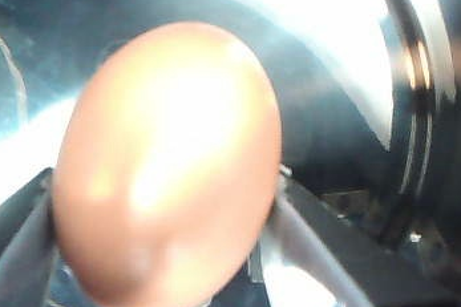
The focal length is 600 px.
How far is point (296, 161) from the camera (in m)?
0.175
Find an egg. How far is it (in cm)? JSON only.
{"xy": [164, 184], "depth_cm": 9.7}
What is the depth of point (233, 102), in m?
0.107
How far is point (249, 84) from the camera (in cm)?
11.2
